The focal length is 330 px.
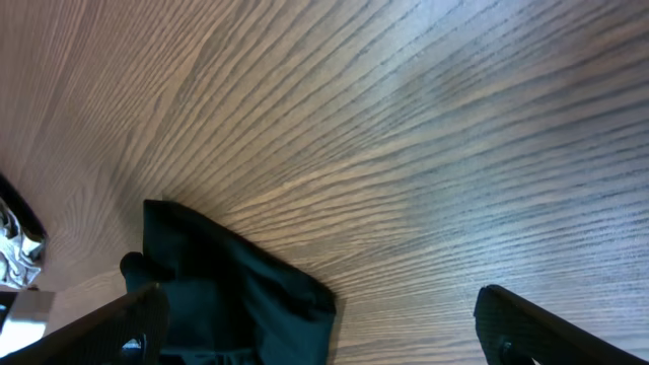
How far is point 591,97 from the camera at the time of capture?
5.76 inches

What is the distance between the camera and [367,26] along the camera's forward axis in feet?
0.59

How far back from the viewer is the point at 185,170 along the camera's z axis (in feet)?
1.05

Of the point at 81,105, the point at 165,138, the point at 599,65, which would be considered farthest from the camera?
the point at 81,105

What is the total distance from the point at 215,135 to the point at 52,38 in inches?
8.56

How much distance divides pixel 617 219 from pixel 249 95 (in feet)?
0.75

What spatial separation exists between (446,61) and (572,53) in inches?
2.07

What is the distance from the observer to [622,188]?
156 millimetres

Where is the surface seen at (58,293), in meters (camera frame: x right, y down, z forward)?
(-0.645, 0.275, 0.797)

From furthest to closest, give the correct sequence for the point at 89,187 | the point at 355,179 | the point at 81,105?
the point at 89,187 > the point at 81,105 > the point at 355,179

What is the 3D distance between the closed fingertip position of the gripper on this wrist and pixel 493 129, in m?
0.13

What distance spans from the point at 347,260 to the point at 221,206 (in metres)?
0.13

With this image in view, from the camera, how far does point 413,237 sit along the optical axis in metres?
0.23

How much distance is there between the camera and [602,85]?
0.14 m

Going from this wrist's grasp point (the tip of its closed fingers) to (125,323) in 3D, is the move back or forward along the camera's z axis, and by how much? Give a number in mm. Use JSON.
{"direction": "back", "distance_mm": 20}

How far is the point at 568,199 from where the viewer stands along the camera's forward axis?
0.17 metres

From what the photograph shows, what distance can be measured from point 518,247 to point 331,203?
12.4cm

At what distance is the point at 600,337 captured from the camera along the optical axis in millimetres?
193

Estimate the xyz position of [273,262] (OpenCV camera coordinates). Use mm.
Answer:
(-46, 77, 314)

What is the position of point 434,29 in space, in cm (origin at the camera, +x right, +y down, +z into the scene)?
(5.7, -7.6, 16.5)

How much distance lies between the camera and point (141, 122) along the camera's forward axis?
31.9 centimetres

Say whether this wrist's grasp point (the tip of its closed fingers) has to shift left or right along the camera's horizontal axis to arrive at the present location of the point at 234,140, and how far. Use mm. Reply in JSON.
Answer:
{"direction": "left", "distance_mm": 70}

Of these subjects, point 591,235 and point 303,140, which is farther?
point 303,140

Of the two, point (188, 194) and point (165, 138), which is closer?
point (165, 138)

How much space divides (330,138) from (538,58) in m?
0.12

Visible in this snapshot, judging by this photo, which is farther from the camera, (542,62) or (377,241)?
(377,241)

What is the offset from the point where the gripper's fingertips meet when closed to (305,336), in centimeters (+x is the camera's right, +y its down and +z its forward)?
(-1.5, 11.5, 22.2)
